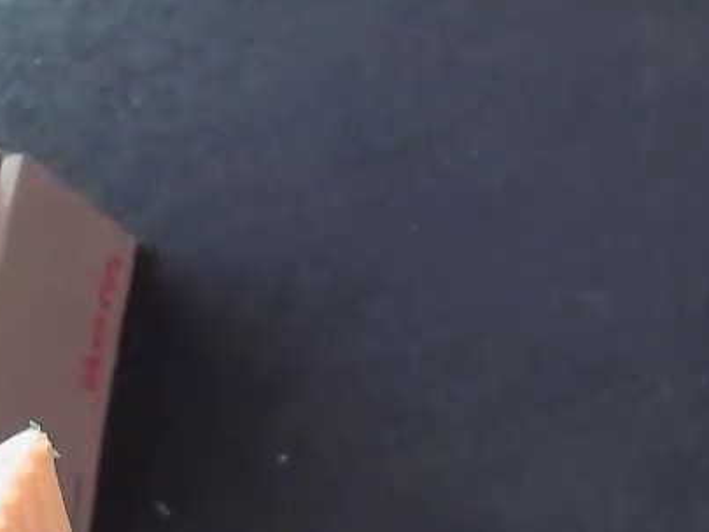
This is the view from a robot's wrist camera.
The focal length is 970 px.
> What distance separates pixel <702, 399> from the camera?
~11.0 in
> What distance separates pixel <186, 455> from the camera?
~11.8 in
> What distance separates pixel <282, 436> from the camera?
~11.6 in
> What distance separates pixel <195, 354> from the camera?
~12.1 in
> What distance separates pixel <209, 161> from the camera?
~12.8 in
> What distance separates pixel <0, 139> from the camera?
~13.5 in
